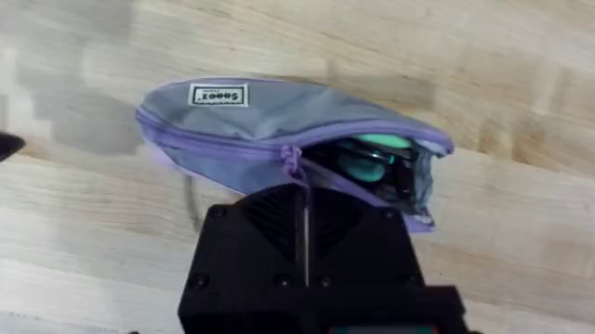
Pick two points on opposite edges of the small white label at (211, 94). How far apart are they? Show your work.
Physical size ≈ 4.0 cm
Edges: (190, 94), (247, 95)
Size in pixels = √((247 - 190)² + (95 - 94)²) = 57 px
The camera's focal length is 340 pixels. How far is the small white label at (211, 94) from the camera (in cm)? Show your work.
Distance from the camera = focal length · physical size / size in pixels = 340 · 4.0 / 57 = 23.9 cm
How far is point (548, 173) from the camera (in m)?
0.314
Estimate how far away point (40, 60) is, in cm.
26.9
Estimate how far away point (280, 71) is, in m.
0.285
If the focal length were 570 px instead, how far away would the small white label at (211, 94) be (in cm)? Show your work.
Distance from the camera = focal length · physical size / size in pixels = 570 · 4.0 / 57 = 40.0 cm
